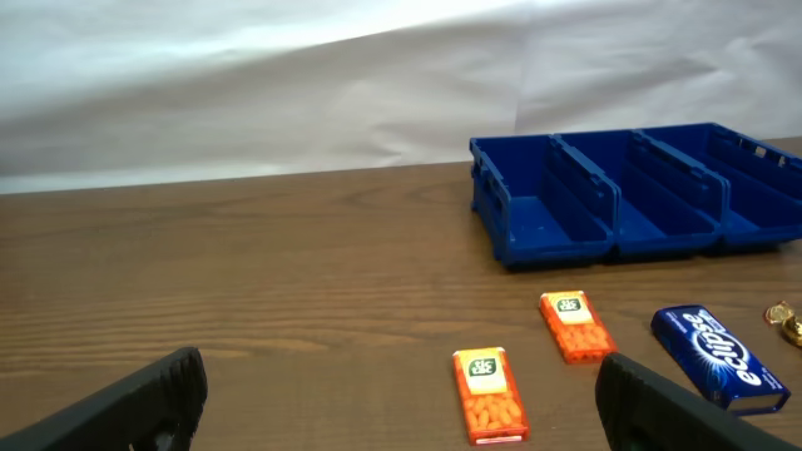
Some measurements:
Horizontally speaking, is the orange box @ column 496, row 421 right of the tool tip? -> yes
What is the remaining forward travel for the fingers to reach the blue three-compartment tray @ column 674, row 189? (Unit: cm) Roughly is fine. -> roughly 33cm
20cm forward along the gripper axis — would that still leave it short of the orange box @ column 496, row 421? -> no
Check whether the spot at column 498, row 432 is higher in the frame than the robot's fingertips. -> no
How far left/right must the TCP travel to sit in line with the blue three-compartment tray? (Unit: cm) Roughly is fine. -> right: 27cm
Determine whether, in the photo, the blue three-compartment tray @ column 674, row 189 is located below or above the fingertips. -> above
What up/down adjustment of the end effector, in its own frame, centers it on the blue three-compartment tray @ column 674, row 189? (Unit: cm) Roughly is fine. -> down: 8cm
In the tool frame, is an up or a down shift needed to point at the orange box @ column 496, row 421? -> down
